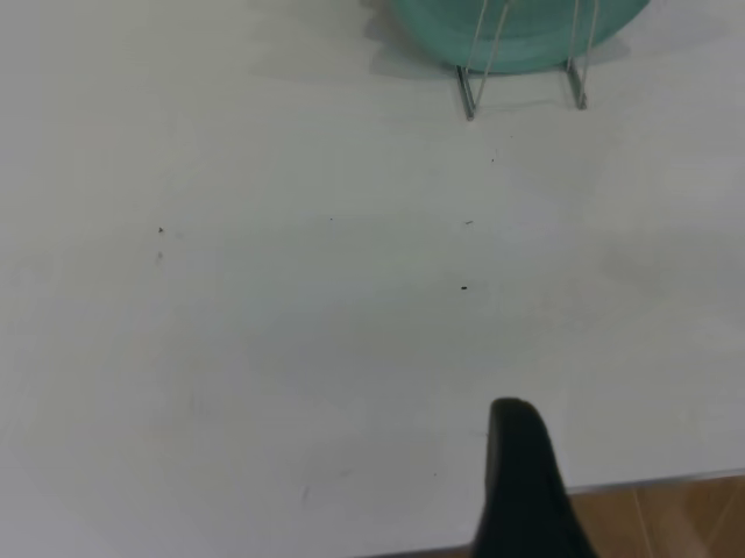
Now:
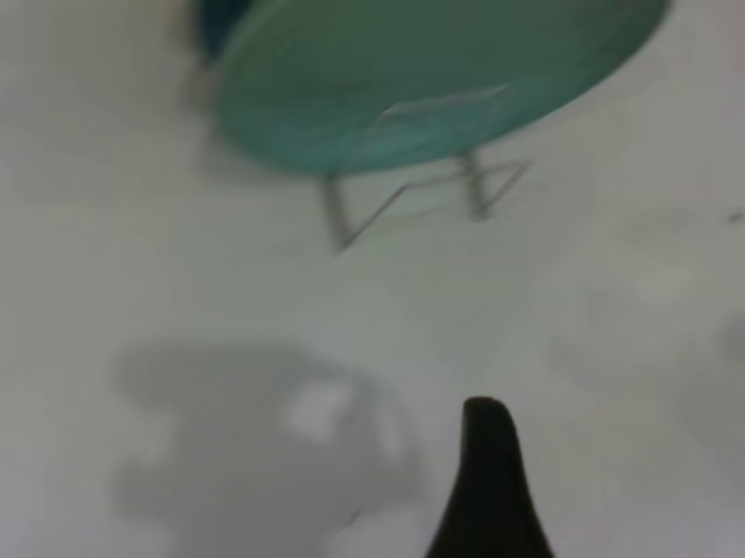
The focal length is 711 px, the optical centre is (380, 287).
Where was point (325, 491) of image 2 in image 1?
[436, 272]
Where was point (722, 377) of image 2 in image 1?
out of view
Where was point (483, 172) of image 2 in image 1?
[581, 81]
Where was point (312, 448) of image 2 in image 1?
[429, 243]
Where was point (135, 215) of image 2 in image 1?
[323, 91]
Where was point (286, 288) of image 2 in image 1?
[422, 141]
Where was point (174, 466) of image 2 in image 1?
[325, 241]
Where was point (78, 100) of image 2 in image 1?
[298, 29]
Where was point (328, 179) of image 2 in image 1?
[461, 79]
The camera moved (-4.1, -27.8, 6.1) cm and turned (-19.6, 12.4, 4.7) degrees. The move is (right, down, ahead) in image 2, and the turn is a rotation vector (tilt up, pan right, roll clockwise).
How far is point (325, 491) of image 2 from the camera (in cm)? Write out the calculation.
Match in image 1: (436, 272)
Lens distortion: small
Corrected for the turn = (436, 272) rotated by (19.6, -12.4, -4.7) degrees = (266, 17)
Disparity in y = 17 − 491 = -474 px
Pixels from centre = 17 − 287 = -270 px
Depth = (focal length × move down − pixels from centre × move ahead) / disparity = (711 × (-27.8) − (-270) × 6.1) / (-474) = (-19765.8 − (-1647)) / (-474) = -18118.8 / (-474) = 38.2 cm
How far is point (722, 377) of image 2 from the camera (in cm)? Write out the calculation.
Match in image 1: out of view, so can't triangulate
Depth ≈ 42.8 cm
